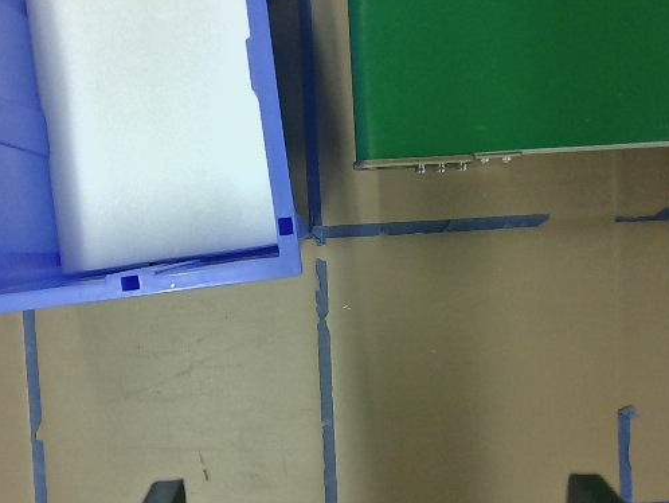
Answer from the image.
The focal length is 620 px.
Q: How far does the camera sit from point column 585, row 22? No need to be exact. Use a full sentence.
A: The depth of point column 585, row 22 is 42 centimetres.
Q: Please determine how far apart point column 53, row 121 and point column 521, row 136 are. No need to be exact. Use a full sentence.
A: The estimated distance from point column 521, row 136 to point column 53, row 121 is 34 centimetres.
Q: Pick the farther one: point column 173, row 406 or point column 521, row 136. Use a full sentence.
A: Out of point column 173, row 406 and point column 521, row 136, the one further from the camera is point column 173, row 406.
Q: depth of point column 461, row 89
No need to be exact. Use a full sentence.
A: The camera sees point column 461, row 89 at a depth of 43 centimetres.
Q: Work out how far point column 419, row 166 is from the camera's viewpoint. No need to be exact. Use a full sentence.
A: Point column 419, row 166 sits 45 centimetres from the camera.
